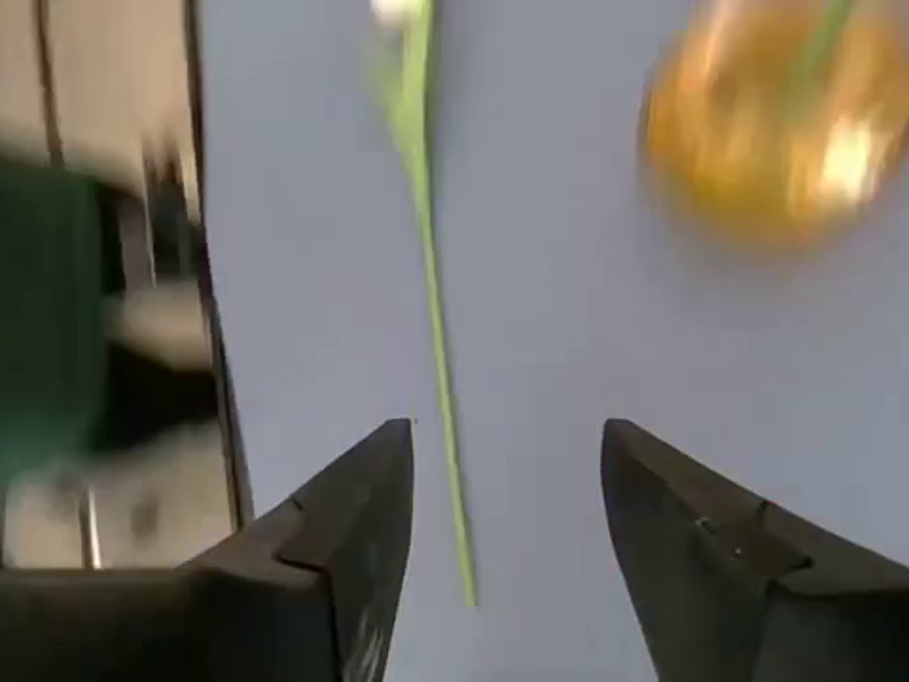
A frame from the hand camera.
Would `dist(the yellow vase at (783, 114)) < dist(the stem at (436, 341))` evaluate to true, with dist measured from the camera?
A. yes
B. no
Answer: A.
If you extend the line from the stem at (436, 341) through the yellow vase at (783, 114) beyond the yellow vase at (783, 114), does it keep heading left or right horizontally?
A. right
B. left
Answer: A.
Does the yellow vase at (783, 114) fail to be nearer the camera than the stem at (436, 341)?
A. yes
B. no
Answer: B.
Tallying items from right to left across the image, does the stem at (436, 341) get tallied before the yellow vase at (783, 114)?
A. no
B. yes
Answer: A.
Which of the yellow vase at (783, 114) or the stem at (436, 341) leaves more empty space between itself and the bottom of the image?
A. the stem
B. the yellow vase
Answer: B.
